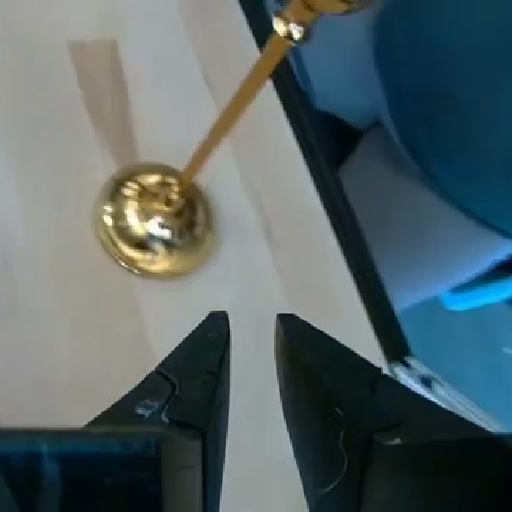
Reading the photo left to right like a line of English text, do you come to the fallen holder near (177, 199) before or after the photo's centre? Return JSON. Answer: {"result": "before"}
Which side edge of the image is the fallen holder near (177, 199) close to, left or right? Return JSON. Answer: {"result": "left"}
If the camera were rotated 180 degrees about its viewing axis, would the black frame rail near (322, 169) appear to the left of the gripper? Return JSON. Answer: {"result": "yes"}
